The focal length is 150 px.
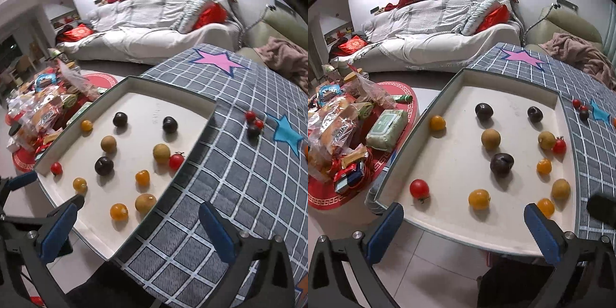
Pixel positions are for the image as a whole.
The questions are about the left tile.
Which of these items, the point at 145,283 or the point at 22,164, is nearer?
the point at 145,283

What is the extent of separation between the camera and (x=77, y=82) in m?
0.557

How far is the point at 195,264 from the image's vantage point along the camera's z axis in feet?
0.453

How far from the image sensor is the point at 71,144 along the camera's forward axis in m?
0.250

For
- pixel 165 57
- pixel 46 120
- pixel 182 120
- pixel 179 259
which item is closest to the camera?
pixel 179 259

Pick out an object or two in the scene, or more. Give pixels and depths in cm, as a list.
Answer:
- tray (93, 234): 16.4 cm
- grey checked cloth (247, 180): 18.7 cm
- brown fruit (145, 202): 16.3 cm

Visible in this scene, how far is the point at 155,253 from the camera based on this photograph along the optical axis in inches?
5.90

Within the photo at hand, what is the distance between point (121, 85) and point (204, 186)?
269mm

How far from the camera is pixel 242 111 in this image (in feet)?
0.846

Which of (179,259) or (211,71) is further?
(211,71)

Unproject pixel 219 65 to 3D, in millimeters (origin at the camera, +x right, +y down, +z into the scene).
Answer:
(221, -288, 375)

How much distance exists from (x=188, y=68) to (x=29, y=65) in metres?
5.282

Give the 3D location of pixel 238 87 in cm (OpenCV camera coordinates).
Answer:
(22.6, -17.3, 30.5)

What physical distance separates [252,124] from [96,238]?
33.3 centimetres

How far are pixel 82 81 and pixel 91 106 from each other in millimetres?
462

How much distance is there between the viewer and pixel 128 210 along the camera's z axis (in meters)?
0.181

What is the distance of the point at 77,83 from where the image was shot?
0.559 m

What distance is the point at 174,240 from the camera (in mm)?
158
